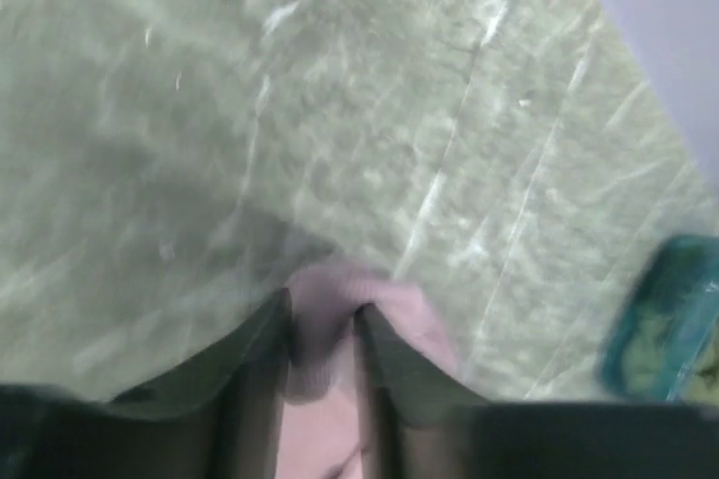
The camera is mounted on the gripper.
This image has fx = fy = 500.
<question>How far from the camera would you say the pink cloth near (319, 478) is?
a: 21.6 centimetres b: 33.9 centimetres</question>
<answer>b</answer>
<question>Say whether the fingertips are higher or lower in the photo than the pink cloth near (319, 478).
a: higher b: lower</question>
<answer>a</answer>
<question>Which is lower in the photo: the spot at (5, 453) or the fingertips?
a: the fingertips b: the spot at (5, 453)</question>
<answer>b</answer>
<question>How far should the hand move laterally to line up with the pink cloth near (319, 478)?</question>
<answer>left by 0.9 centimetres</answer>
